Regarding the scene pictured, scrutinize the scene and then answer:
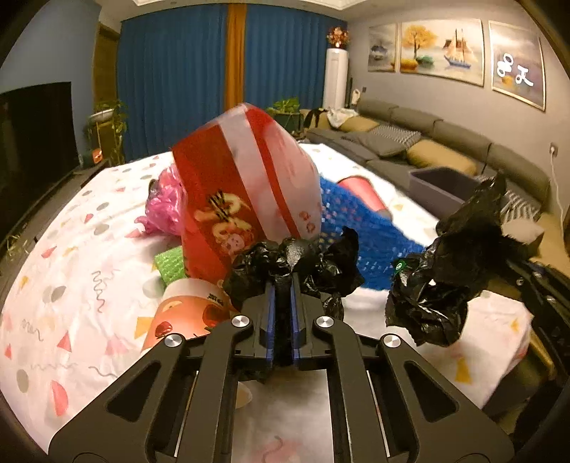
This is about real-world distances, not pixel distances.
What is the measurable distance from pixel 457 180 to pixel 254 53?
3311 mm

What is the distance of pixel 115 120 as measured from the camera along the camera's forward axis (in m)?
1.553

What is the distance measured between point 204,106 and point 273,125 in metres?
3.295

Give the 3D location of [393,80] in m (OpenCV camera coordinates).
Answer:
(1.449, -1.909, 2.072)

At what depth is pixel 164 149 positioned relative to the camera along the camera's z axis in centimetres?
284.6

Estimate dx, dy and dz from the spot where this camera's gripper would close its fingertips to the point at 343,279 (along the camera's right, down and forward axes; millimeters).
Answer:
(39, -1, 2)

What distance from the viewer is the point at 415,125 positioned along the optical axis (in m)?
1.805

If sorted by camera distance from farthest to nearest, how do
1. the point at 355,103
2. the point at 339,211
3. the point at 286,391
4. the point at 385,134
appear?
the point at 355,103, the point at 385,134, the point at 339,211, the point at 286,391

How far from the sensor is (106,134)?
1.539 metres

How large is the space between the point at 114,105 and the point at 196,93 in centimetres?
134.3

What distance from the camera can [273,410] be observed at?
11.0cm

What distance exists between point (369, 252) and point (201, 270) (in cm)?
13.4

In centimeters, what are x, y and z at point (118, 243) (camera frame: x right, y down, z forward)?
(-23.2, 2.4, 24.2)

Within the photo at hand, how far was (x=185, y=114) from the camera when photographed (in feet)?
8.785

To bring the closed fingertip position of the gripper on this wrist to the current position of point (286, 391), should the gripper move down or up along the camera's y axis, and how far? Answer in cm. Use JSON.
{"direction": "down", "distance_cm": 8.4}

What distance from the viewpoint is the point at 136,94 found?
2195 mm

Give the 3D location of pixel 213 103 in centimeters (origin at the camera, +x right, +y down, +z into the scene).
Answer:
(-101.8, -182.5, 273.9)

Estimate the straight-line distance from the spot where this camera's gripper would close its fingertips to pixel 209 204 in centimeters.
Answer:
7.0

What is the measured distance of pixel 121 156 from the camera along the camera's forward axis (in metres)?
1.942

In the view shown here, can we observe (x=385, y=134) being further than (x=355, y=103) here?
No

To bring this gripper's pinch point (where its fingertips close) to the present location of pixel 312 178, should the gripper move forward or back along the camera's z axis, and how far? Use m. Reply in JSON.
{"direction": "forward", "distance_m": 0.024}

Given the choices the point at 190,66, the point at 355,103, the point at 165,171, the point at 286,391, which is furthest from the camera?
the point at 355,103

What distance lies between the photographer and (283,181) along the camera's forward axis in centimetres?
14.6

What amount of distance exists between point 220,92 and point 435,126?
9.337ft

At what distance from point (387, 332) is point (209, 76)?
3.453m

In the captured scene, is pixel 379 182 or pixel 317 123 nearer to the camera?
pixel 379 182
